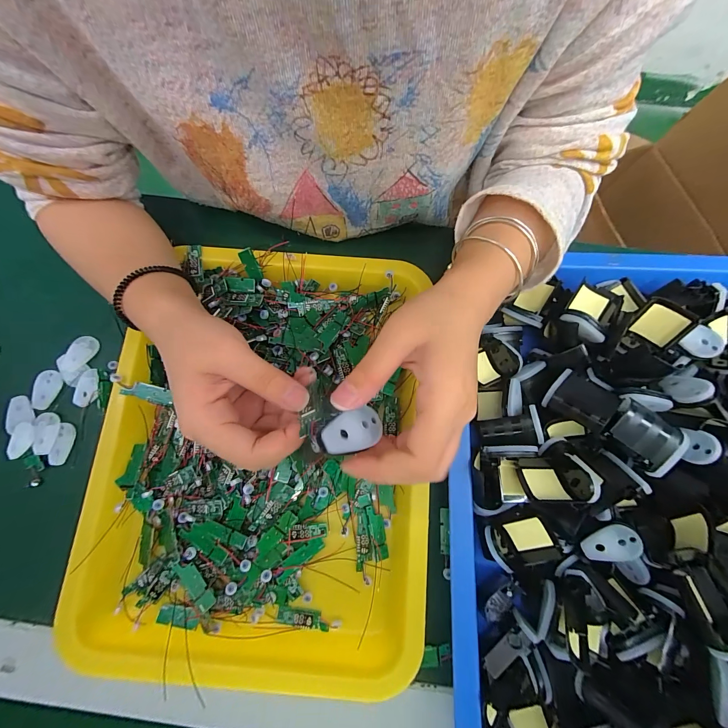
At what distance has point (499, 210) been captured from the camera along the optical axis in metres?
0.243

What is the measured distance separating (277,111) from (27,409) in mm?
332

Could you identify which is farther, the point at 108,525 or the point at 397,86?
the point at 108,525

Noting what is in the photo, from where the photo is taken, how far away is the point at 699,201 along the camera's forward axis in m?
0.663

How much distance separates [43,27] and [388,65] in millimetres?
169

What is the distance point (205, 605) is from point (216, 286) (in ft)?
0.841

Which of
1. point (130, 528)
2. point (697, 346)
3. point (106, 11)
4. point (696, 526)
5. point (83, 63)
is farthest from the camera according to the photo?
point (130, 528)

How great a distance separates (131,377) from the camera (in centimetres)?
25.6

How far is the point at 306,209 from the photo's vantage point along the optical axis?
0.823ft

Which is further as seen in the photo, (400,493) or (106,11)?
(400,493)

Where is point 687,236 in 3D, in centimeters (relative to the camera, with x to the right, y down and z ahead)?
(73.0, -28.7, 69.2)

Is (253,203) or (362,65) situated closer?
(362,65)

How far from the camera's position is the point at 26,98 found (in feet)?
0.559

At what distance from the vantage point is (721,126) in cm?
60.5

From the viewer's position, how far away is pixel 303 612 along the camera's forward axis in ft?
0.800

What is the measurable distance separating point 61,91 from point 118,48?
0.163ft

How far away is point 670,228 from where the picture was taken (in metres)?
0.723

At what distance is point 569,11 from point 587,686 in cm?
39.7

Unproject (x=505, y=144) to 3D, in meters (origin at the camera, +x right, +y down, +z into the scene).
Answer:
(0.113, -0.175, 0.245)

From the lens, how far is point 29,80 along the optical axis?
16.4 centimetres

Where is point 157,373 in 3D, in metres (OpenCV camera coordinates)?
(-0.183, 0.008, 0.272)

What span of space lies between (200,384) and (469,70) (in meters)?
0.229

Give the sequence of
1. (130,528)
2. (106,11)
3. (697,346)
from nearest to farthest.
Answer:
1. (106,11)
2. (697,346)
3. (130,528)
